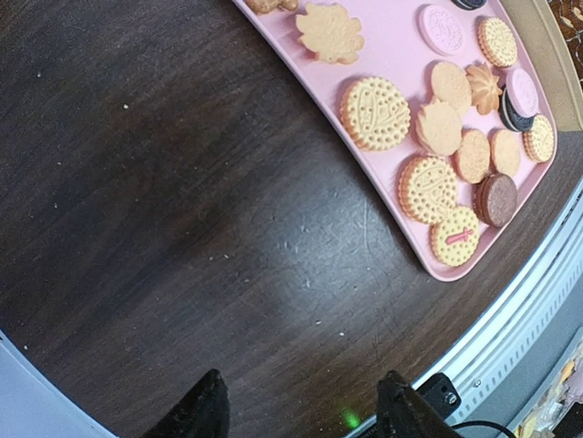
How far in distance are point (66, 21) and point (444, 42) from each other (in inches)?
10.51

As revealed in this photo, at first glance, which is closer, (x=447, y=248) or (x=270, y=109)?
(x=270, y=109)

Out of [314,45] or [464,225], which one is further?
[464,225]

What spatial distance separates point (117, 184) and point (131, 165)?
0.014 metres

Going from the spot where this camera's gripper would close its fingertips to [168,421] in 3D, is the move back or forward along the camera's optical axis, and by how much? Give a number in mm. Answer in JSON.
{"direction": "back", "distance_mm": 32}

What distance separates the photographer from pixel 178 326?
18.2 centimetres

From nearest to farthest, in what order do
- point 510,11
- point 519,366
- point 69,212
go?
point 69,212 → point 510,11 → point 519,366

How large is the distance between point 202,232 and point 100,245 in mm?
66

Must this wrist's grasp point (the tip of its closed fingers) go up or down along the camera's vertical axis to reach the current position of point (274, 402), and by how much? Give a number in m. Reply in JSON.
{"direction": "down", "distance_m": 0.082}

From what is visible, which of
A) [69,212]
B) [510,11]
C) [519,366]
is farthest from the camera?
[519,366]

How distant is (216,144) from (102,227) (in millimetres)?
86

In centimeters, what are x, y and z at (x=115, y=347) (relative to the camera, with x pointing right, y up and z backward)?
(-12.5, -8.1, -17.2)

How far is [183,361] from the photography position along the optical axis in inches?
7.36

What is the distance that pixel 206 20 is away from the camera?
0.501 feet

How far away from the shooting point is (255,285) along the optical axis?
191mm

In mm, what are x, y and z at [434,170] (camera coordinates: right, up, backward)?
(93, 40, -195)

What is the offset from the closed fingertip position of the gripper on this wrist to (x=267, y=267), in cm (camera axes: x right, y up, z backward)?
(-2.1, 2.8, -9.8)

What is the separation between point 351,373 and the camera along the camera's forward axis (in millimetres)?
224

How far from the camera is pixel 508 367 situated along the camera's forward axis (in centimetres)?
28.8

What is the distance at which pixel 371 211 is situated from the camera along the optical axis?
202 millimetres

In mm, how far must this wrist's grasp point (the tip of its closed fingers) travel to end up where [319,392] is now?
149

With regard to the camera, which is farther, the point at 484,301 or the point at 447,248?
the point at 484,301

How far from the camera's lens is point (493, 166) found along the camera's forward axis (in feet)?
0.725

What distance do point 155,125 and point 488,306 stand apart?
31.7 centimetres

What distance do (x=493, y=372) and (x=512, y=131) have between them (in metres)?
0.262

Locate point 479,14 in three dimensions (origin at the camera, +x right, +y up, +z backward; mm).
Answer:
(161, 191, -195)

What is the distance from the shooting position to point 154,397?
0.185 m
